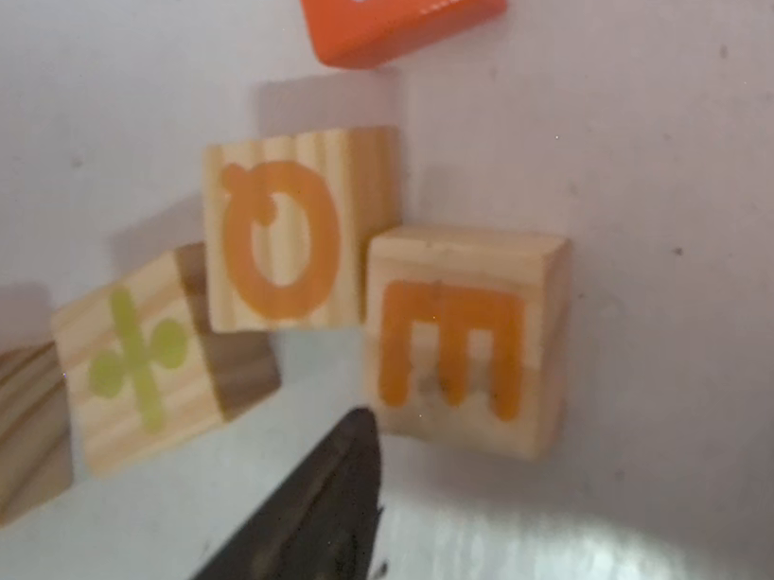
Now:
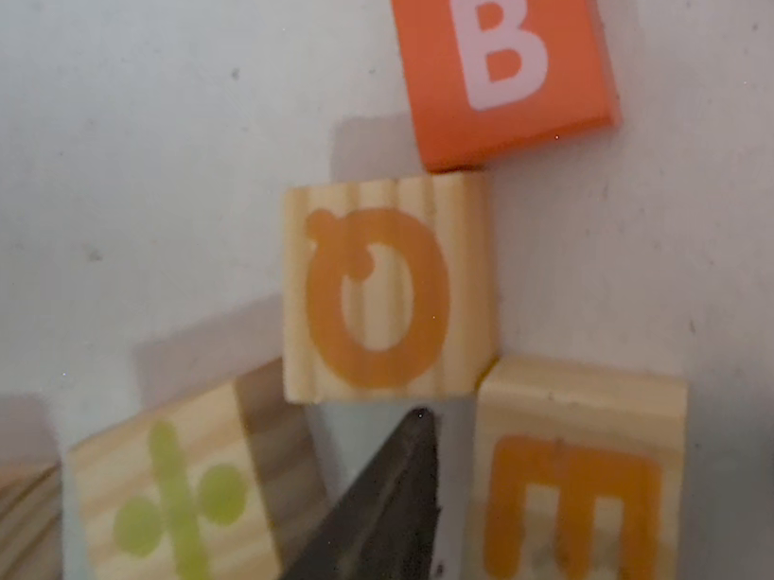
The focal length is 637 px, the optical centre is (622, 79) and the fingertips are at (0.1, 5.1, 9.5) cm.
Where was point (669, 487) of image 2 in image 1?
[531, 319]
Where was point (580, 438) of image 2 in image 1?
[455, 280]
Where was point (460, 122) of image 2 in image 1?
[343, 13]
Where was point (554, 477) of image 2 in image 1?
[434, 315]
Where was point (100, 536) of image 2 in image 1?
[79, 384]
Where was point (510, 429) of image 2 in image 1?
[396, 275]
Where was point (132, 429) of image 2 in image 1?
[98, 294]
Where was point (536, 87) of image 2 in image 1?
out of view
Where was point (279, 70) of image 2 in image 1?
out of view
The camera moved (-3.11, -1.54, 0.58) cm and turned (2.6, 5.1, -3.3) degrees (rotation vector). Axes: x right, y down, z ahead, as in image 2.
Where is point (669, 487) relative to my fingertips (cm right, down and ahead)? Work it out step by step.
Same point in image 1: (531, 319)
Lens distortion: small
Without the rotation = (531, 319) rotated by (-2.6, -5.1, 3.3) degrees = (455, 350)
Parallax in x = 455 - 669 = -214 px
Pixels from centre = 455 - 622 = -167 px
Depth = (focal length * move right - pixels from centre * move ahead) / parallax = (637 * (-3.11) - (-167) * 0.58) / (-214) = (-1981.07 - (-96.86)) / (-214) = -1884.21 / (-214) = 8.8 cm
Right of the camera: about 0.7 cm
Down from the camera: about 5.3 cm
Offset = (right, down, depth) - fingertips = (0.7, 5.3, 8.8) - (0.1, 5.1, 9.5) = (0.6, 0.2, -0.7) cm
Between the fingers? yes
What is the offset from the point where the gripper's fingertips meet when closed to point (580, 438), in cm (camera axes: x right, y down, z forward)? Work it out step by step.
Same point in image 1: (455, 280)
Lens distortion: small
Without the rotation = (455, 280) rotated by (-2.6, -5.1, 3.3) degrees = (377, 307)
Parallax in x = 377 - 580 = -203 px
Pixels from centre = 377 - 622 = -245 px
Depth = (focal length * move right - pixels from centre * move ahead) / parallax = (637 * (-3.11) - (-245) * 0.58) / (-203) = (-1981.07 - (-142.1)) / (-203) = -1838.97 / (-203) = 9.1 cm
Right of the camera: about -0.6 cm
Down from the camera: about 4.8 cm
Offset = (right, down, depth) - fingertips = (-0.6, 4.8, 9.1) - (0.1, 5.1, 9.5) = (-0.7, -0.3, -0.4) cm
Between the fingers? yes
